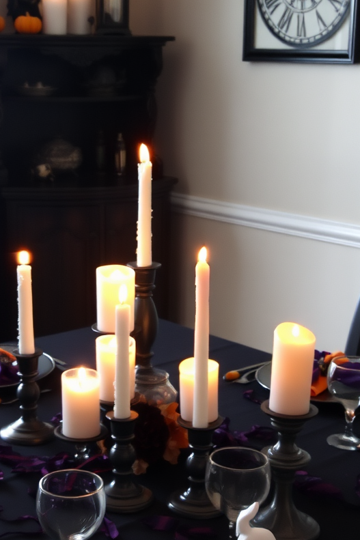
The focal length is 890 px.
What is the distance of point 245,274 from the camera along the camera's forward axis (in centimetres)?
346

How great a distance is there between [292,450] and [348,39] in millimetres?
2060

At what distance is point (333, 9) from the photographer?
9.79 feet

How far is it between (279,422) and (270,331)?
225 cm

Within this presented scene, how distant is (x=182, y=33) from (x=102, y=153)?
0.57 meters

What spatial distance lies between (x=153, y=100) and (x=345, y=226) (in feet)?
3.39

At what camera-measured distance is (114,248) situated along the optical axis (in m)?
3.47

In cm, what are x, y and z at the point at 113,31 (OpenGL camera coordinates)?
(-25, 90, -344)

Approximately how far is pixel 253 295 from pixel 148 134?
2.68ft

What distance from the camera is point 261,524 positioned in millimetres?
1209

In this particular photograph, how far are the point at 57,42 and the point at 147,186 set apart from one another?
6.39 feet

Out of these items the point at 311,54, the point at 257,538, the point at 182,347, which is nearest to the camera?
the point at 257,538

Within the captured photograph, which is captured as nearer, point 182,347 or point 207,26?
point 182,347

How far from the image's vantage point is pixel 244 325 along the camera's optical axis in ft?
11.5

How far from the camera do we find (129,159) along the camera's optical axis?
12.2ft

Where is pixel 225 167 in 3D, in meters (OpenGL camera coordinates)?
(0.18, 0.40, -3.50)

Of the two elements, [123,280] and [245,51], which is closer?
[123,280]

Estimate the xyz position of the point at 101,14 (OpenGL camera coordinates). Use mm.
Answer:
(-302, 974, -3460)

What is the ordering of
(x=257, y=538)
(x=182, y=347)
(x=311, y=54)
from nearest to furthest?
(x=257, y=538), (x=182, y=347), (x=311, y=54)

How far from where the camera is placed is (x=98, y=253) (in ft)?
11.3

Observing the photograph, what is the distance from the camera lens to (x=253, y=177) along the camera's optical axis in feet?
11.1

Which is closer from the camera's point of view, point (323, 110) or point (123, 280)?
point (123, 280)

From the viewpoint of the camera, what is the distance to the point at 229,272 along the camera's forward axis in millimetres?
3525
